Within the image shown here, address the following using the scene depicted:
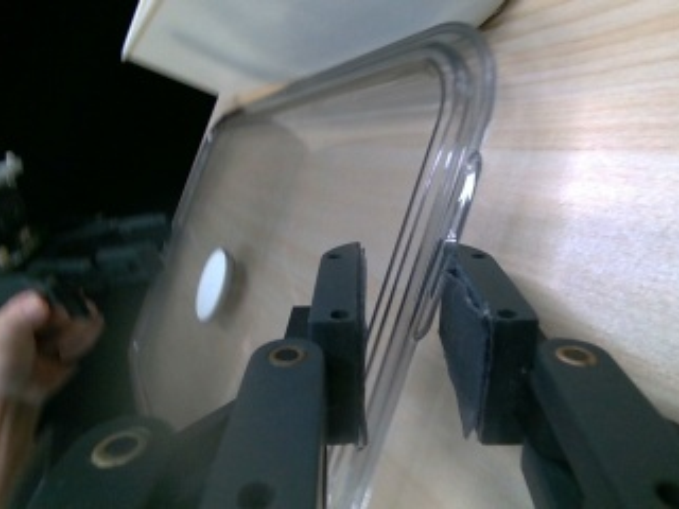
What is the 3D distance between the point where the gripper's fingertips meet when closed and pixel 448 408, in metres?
0.032

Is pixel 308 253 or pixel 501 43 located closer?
pixel 501 43

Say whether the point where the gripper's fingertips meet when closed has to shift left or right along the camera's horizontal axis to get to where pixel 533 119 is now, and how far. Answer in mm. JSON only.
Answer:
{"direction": "right", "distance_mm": 31}

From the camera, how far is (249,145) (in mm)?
284

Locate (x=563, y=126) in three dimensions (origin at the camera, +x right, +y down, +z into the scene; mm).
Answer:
(49, -28, 99)

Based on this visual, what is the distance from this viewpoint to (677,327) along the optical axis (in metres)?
0.071

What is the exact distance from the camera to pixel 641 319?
0.075 meters

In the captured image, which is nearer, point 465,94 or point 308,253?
point 465,94

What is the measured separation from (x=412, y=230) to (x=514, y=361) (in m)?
0.058

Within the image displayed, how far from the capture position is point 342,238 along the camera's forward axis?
16.4cm

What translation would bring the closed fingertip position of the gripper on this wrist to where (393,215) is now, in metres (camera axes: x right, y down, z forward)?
(0.002, -0.018, 0.026)

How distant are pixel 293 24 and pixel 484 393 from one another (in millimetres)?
140

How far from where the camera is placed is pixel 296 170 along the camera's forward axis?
21.6 centimetres

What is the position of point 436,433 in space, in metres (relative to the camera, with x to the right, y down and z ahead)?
(0.022, 0.041, 0.105)

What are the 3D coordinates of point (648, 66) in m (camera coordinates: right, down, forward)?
(0.060, -0.037, 0.086)

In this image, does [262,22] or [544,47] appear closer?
[544,47]

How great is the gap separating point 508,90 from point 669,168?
48 mm

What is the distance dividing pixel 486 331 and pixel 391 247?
0.063m

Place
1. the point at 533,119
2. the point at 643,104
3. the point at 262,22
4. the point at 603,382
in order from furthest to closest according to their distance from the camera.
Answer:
the point at 262,22 → the point at 533,119 → the point at 643,104 → the point at 603,382

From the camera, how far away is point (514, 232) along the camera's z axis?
0.332 ft

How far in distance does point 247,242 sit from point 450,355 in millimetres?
170

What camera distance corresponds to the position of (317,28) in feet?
0.519

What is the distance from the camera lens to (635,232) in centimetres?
8.0

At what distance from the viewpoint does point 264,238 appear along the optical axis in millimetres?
224

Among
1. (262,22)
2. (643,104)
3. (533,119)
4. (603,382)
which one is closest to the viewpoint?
(603,382)

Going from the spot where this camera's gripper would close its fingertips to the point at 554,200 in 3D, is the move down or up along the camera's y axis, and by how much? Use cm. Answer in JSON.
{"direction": "up", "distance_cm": 1.8}

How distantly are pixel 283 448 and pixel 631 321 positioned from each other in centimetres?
6.2
